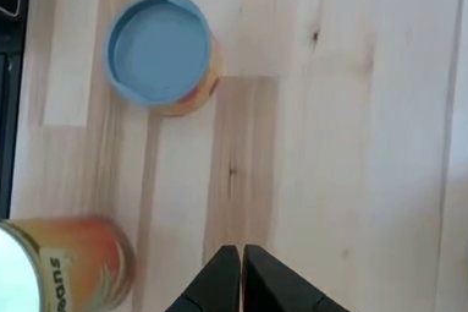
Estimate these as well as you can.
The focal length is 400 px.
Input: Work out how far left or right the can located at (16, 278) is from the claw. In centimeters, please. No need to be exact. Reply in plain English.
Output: Seen from the wrist camera, the can located at (16, 278) is offset from the fingertips by 9 centimetres to the left.
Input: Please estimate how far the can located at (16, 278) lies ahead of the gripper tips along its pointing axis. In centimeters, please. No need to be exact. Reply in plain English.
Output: The remaining forward travel before the fingers are even with the can located at (16, 278) is 5 centimetres.
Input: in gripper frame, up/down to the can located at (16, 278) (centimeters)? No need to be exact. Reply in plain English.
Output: In end-effector coordinates, the vertical delta from the gripper's pointing axis to the can located at (16, 278) is 4 centimetres down.
